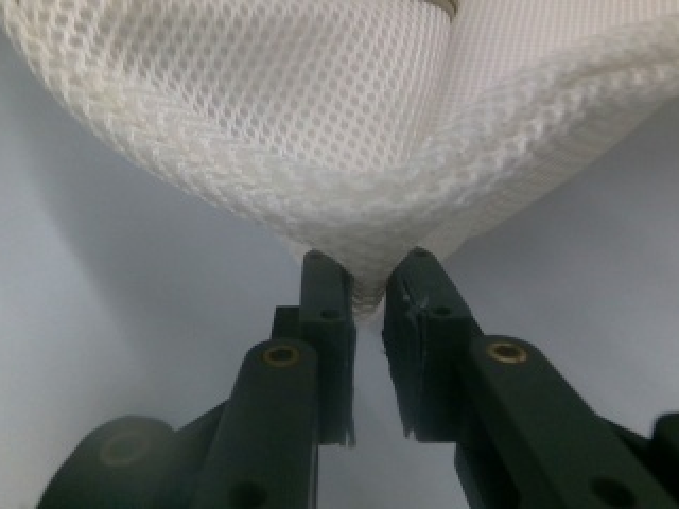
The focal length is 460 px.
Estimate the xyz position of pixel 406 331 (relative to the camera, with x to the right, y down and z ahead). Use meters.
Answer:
(0.012, 0.014, 0.085)

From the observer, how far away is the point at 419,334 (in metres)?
0.079

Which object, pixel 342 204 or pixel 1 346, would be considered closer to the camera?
pixel 342 204

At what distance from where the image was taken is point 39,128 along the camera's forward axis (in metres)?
0.201

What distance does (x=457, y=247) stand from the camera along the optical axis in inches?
6.57

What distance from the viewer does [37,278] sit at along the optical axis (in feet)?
0.528

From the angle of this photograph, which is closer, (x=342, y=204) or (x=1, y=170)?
(x=342, y=204)

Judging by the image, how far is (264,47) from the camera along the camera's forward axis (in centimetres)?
15.9

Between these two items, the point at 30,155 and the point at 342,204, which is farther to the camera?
the point at 30,155

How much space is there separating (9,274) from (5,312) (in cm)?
1.6

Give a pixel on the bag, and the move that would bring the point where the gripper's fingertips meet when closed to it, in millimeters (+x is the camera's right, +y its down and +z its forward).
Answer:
(353, 136), offset (0, -49, 55)

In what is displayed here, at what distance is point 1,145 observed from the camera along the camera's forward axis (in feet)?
0.641

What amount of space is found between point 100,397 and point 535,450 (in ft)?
0.433

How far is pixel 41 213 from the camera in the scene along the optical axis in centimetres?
17.6

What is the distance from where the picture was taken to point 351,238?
97 mm

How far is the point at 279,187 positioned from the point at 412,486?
0.091 m

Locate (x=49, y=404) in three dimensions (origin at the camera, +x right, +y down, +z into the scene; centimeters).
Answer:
(-9.0, 4.6, 13.9)
